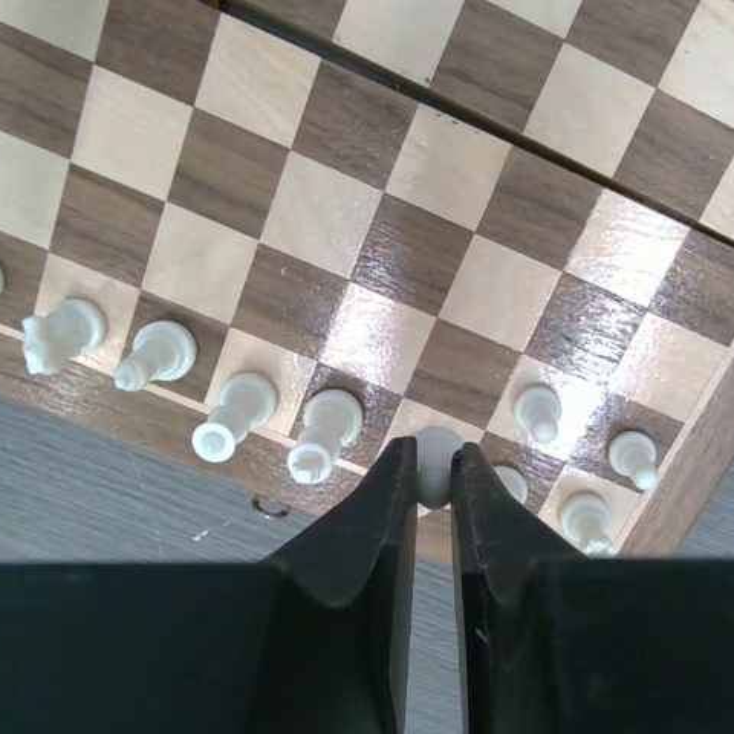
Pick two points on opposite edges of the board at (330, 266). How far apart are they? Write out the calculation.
Physical span ≈ 14.0 cm
Opposite edges: (243, 485), (399, 94)
Span in pixels = sqrt((399 - 243)^2 + (485 - 94)^2) = 421 px
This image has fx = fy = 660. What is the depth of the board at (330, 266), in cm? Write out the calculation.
Distance from the camera = focal length * physical span / span in pixels = 660 * 14.0 / 421 = 21.9 cm
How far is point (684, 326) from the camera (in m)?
0.215
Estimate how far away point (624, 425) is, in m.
0.226
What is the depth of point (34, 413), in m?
0.253
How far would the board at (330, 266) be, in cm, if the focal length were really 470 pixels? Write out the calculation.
Distance from the camera = focal length * physical span / span in pixels = 470 * 14.0 / 421 = 15.6 cm
